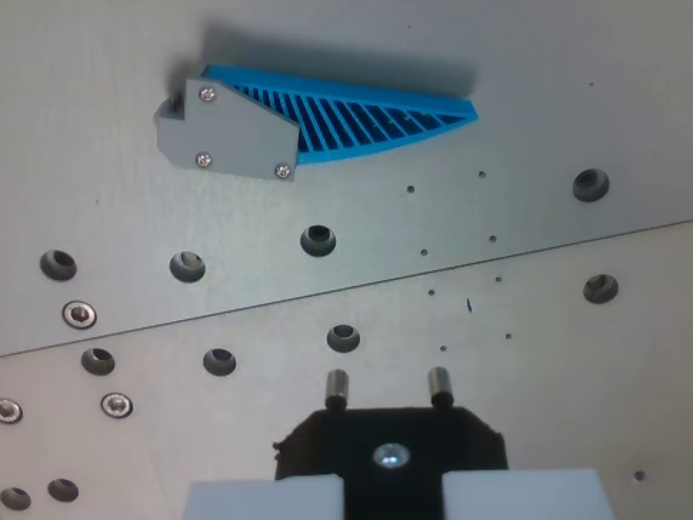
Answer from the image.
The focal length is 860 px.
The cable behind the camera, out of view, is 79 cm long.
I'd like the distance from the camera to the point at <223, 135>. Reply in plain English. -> The point at <223, 135> has a depth from the camera of 38.3 centimetres.
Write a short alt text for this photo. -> A blue ribbed wedge with a grey mount lies on a metal surface dotted with holes.
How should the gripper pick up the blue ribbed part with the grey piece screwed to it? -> Hold it gently by the rigid grey piece, so the thin blue ribs aren't squeezed.
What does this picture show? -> It looks down on a metal surface with holes and bolts, where a tapered blue ribbed part attached to a grey piece lies near the top, with part of a black and pale gripper at the bottom edge.
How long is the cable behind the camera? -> The cable is 79 cm long.
